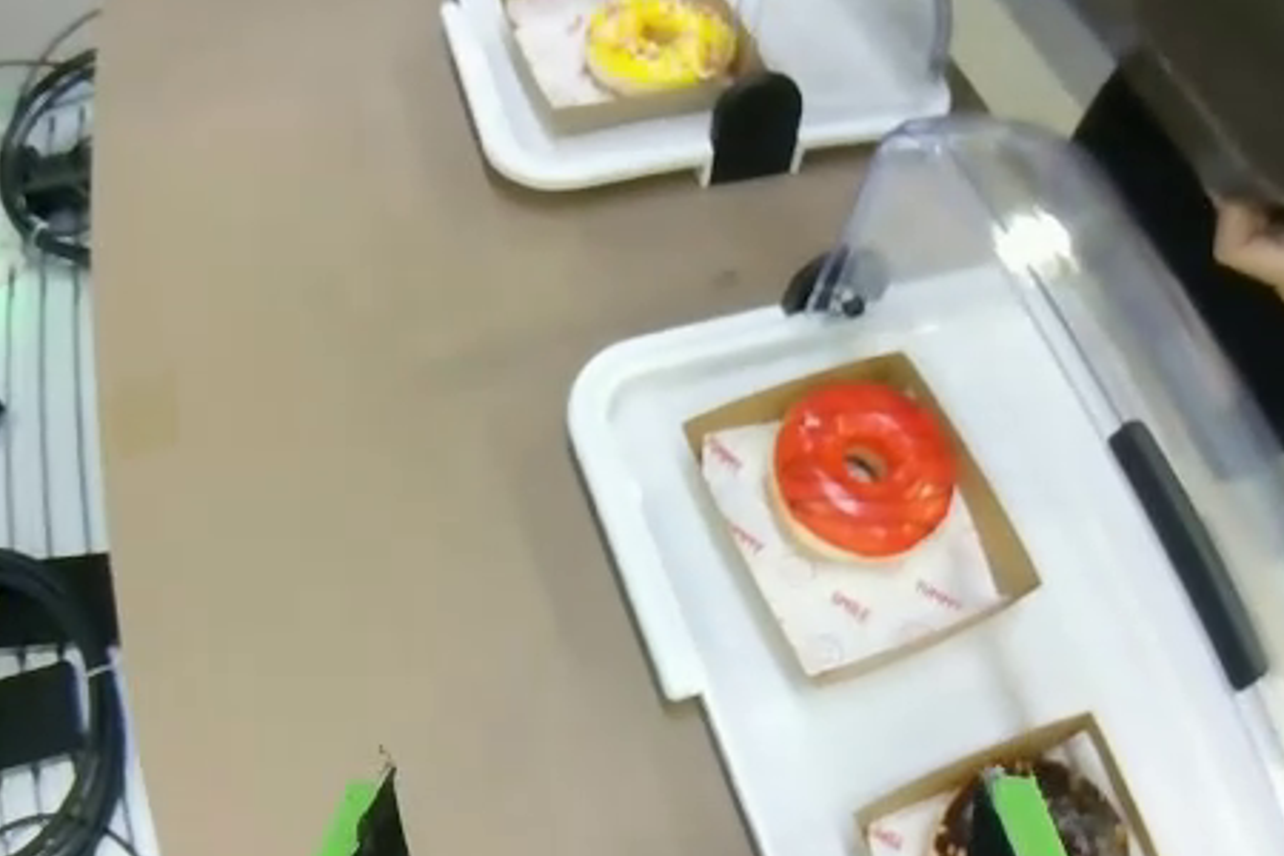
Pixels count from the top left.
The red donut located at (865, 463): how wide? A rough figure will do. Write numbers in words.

nine centimetres

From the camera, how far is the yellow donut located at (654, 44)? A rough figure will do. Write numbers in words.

sixty centimetres

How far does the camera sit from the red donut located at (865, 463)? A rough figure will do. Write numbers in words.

fifty-one centimetres

